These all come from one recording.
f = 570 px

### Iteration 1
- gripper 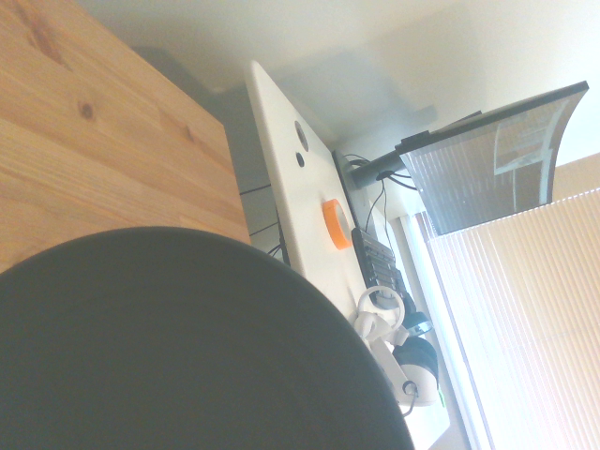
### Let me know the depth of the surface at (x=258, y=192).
6.1 feet or so.

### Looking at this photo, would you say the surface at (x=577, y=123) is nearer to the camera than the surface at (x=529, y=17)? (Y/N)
N

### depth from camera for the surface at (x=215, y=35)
About 3.6 feet.


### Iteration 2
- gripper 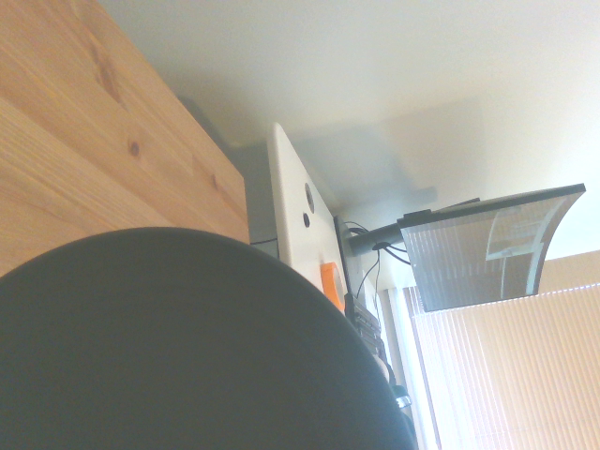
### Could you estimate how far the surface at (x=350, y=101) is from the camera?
Estimated at 4.0 feet.

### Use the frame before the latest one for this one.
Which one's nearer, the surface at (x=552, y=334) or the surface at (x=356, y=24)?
The surface at (x=356, y=24) is nearer.

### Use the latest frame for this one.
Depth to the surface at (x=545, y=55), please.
3.8 feet from the camera.

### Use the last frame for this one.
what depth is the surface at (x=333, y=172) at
The camera is 5.0 feet from the surface at (x=333, y=172).

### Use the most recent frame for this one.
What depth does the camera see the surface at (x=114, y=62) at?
Somewhere near 1.7 feet.

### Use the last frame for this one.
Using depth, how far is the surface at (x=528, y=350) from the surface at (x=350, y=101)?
Approximately 5.5 feet.

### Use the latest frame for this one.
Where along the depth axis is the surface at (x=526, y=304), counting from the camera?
Estimated at 8.2 feet.

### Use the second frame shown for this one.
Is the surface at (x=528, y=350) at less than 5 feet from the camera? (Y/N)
N

